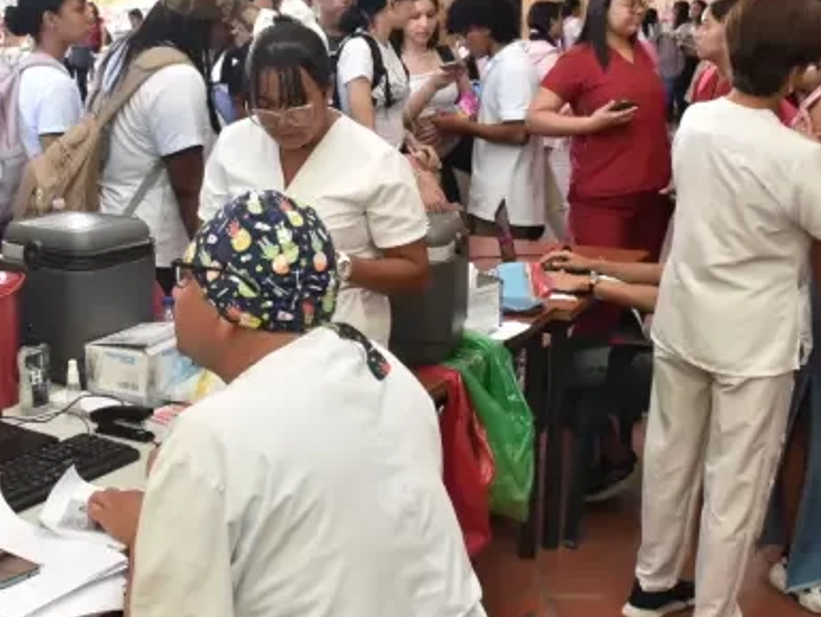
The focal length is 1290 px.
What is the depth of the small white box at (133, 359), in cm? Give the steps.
Opposite edges: (84, 365), (181, 365)
Physical size ≈ 19.3 cm
Apparent size = 181 - 84 = 97 px
Depth = focal length × physical size / apparent size = 1290 × 19.3 / 97 = 256.7 cm
